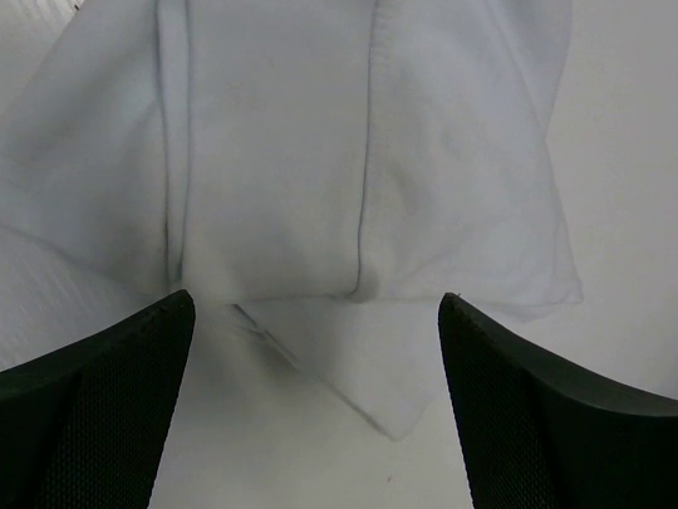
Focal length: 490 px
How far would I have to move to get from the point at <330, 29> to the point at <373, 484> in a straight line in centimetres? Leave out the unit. 23.8
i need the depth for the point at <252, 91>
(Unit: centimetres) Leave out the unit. 16.4
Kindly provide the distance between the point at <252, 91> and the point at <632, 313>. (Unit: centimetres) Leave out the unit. 33.9
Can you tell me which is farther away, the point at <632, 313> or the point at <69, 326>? point at <632, 313>
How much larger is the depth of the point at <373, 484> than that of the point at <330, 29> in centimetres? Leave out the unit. 11.4
